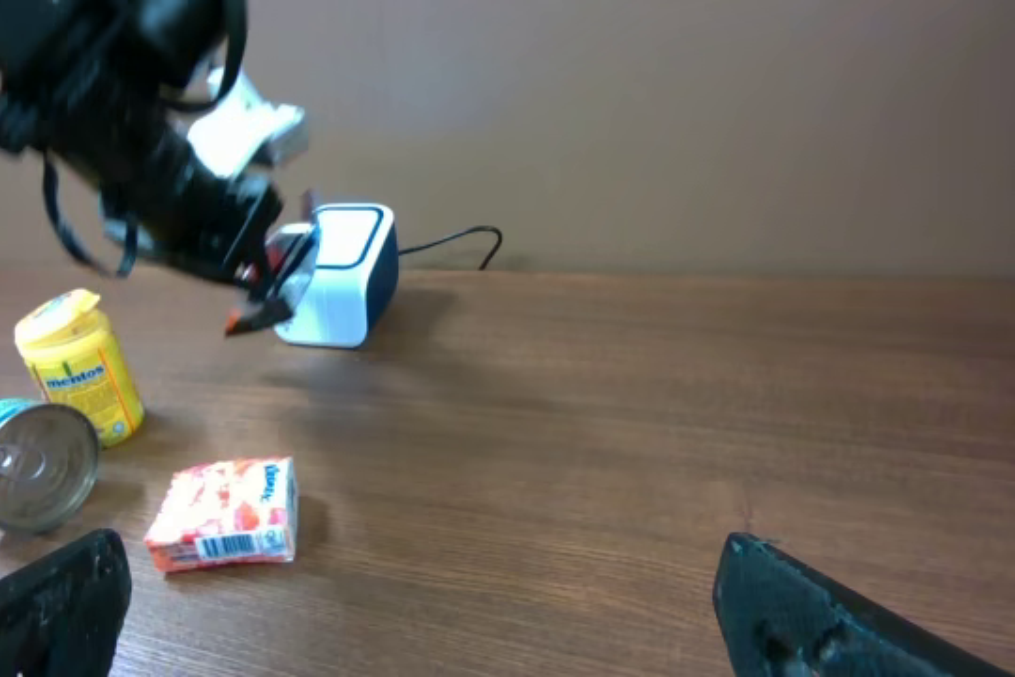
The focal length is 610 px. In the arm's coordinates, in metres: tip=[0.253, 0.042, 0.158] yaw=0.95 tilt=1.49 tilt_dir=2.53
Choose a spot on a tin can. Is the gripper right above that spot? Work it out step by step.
Tin can: pixel (21, 461)
Where the gripper would land: below the picture
Offset right in the picture ≈ -0.238 m
Offset up in the picture ≈ 0.192 m
Picture right, in the arm's axes = (cos(yaw), sin(yaw)) = (cos(0.95), sin(0.95)) = (0.582, 0.813)
Picture up, in the arm's axes = (-sin(yaw), cos(yaw)) = (-0.813, 0.582)
Move = offset right × picture right + offset up × picture up = -0.238 × (0.582, 0.813) + 0.192 × (-0.813, 0.582) = (-0.295, -0.082) m
New position = tip + move = (0.253, 0.042) + (-0.295, -0.082) = (-0.042, -0.040) m
Length of the move = √((-0.295)² + (-0.082)²) = 0.306 m
Lined up (within 0.02 m)? 0.306 ≥ 0.02, so no
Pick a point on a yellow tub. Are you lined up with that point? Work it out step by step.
Yellow tub: pixel (78, 367)
Where the gripper would land: below the picture
Offset right in the picture ≈ -0.232 m
Offset up in the picture ≈ 0.259 m
Picture right, in the arm's axes = (cos(yaw), sin(yaw)) = (cos(0.95), sin(0.95)) = (0.582, 0.813)
Picture up, in the arm's axes = (-sin(yaw), cos(yaw)) = (-0.813, 0.582)
Move = offset right × picture right + offset up × picture up = -0.232 × (0.582, 0.813) + 0.259 × (-0.813, 0.582) = (-0.346, -0.038) m
New position = tip + move = (0.253, 0.042) + (-0.346, -0.038) = (-0.093, 0.004) m
Length of the move = √((-0.346)² + (-0.038)²) = 0.348 m
Lined up (within 0.02 m)? 0.348 ≥ 0.02, so no
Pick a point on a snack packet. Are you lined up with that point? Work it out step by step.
Snack packet: pixel (224, 512)
Where the gripper would land: below the picture
Offset right in the picture ≈ -0.117 m
Offset up in the picture ≈ 0.163 m
Picture right, in the arm's axes = (cos(yaw), sin(yaw)) = (cos(0.95), sin(0.95)) = (0.582, 0.813)
Picture up, in the arm's axes = (-sin(yaw), cos(yaw)) = (-0.813, 0.582)
Move = offset right × picture right + offset up × picture up = -0.117 × (0.582, 0.813) + 0.163 × (-0.813, 0.582) = (-0.201, 0.000) m
New position = tip + move = (0.253, 0.042) + (-0.201, 0.000) = (0.052, 0.042) m
Length of the move = √((-0.201)² + 0.000²) = 0.201 m
Lined up (within 0.02 m)? 0.201 ≥ 0.02, so no
